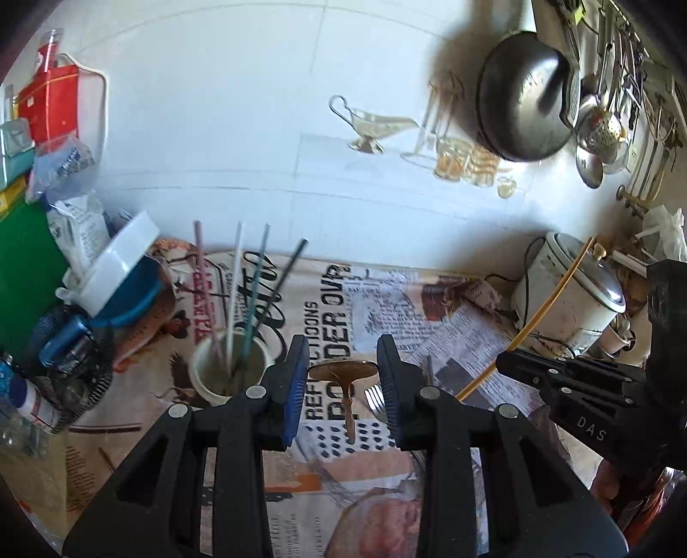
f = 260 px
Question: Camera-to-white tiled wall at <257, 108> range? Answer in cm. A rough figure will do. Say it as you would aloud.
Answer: Thirty centimetres

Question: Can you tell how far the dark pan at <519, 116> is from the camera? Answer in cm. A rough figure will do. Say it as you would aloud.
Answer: Twenty-six centimetres

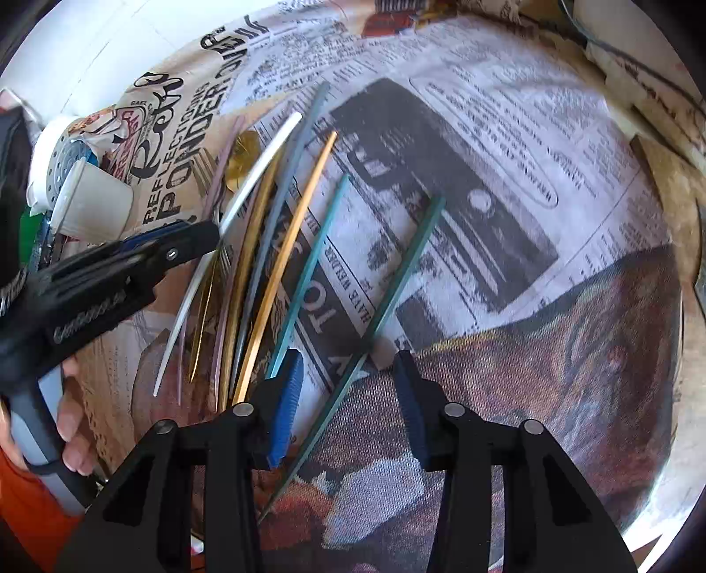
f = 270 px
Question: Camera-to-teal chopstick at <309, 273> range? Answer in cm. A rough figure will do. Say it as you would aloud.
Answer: Fourteen centimetres

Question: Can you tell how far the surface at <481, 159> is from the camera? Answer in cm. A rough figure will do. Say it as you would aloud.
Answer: Thirteen centimetres

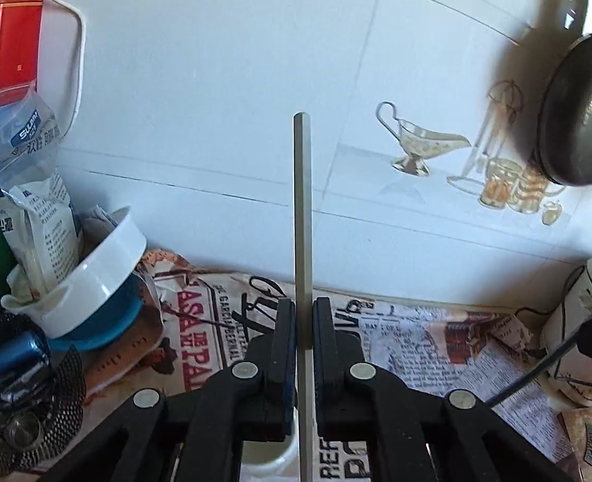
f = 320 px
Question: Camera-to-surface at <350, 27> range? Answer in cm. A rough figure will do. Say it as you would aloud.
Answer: Twenty-eight centimetres

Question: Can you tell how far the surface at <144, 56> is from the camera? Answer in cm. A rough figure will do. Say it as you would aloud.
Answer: Thirty centimetres

